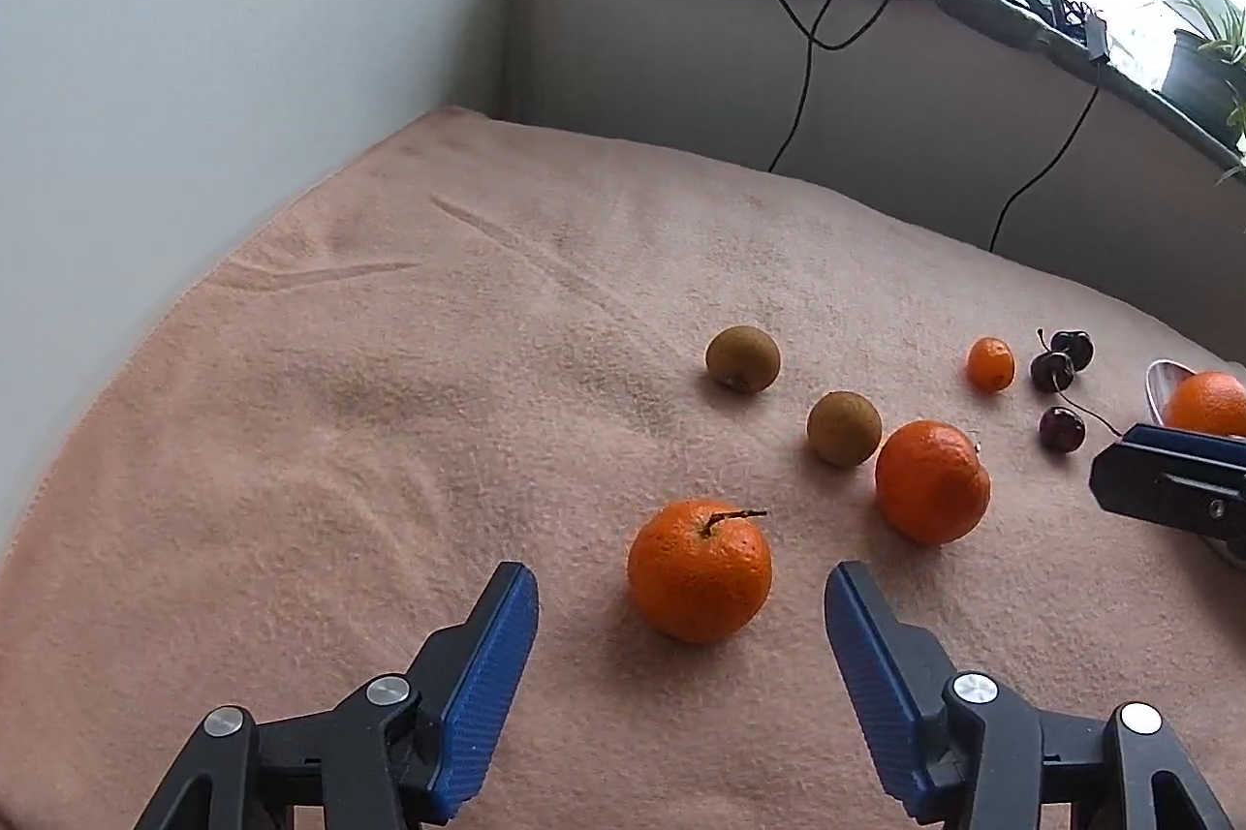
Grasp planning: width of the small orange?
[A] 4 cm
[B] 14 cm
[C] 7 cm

A

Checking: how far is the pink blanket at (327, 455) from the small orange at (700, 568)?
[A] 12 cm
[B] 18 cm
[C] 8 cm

A

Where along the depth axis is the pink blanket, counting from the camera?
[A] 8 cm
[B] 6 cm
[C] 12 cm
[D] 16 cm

D

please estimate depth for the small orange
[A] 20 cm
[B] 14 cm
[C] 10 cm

B

